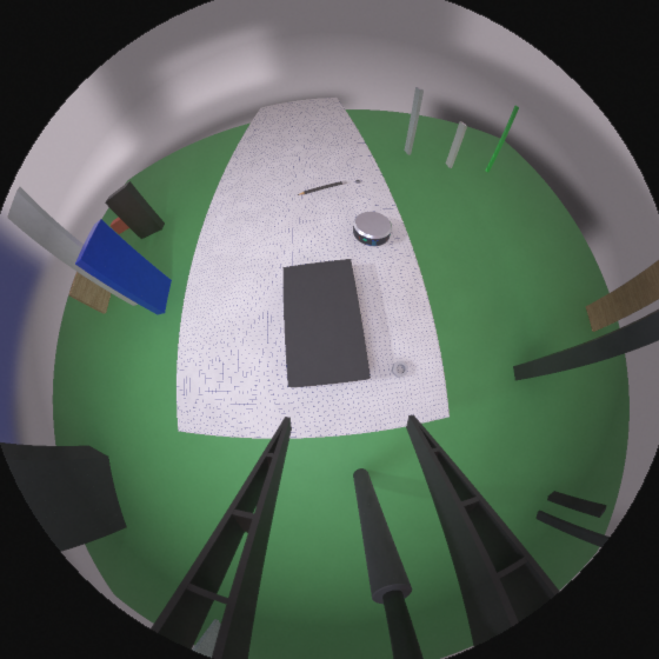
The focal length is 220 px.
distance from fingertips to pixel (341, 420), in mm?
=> Approximately 261 mm
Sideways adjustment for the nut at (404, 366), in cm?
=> 11.5 cm right
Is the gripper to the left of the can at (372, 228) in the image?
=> Yes
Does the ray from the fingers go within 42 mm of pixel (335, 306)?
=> Yes
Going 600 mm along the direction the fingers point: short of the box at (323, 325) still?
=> No
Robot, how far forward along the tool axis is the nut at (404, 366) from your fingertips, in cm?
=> Approximately 23.9 cm
